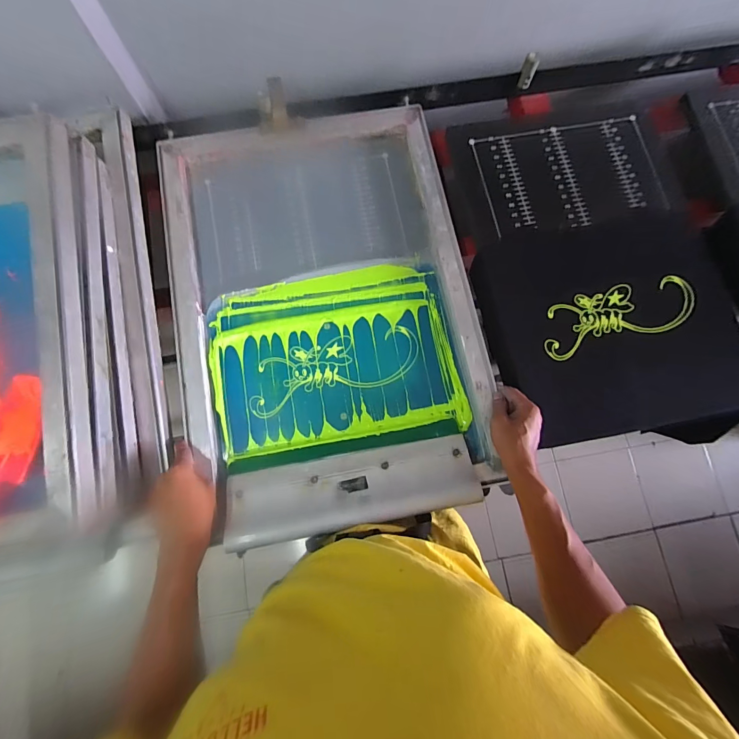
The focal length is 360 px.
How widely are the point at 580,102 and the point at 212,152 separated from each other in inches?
27.16

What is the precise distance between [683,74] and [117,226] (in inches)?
42.05

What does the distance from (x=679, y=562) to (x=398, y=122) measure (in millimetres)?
1608

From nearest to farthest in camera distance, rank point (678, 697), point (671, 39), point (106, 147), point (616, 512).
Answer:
point (678, 697), point (106, 147), point (671, 39), point (616, 512)

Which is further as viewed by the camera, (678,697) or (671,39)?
(671,39)

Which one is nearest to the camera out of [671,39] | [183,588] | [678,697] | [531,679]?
[531,679]

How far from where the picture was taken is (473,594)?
0.295 m

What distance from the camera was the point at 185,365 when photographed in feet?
1.814

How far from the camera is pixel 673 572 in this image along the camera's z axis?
1225 mm

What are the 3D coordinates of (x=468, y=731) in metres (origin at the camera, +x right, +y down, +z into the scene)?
(0.054, 0.195, 0.197)

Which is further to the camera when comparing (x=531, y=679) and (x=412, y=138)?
(x=412, y=138)

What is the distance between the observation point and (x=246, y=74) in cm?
74.8

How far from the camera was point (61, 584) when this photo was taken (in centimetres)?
126.0

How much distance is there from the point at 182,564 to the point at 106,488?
0.133m

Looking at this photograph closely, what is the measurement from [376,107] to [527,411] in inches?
23.33

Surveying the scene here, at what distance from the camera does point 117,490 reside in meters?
0.465

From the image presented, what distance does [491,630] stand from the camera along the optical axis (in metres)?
0.262

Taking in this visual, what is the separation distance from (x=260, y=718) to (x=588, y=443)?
145.0cm

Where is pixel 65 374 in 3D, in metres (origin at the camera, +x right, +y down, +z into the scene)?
(-0.347, 0.006, 0.416)

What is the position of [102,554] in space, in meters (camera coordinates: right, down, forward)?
(-0.341, 0.237, 0.466)

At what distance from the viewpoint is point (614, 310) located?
1.995 ft

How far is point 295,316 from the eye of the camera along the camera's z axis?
0.595 metres

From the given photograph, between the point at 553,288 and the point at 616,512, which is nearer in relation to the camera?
the point at 553,288
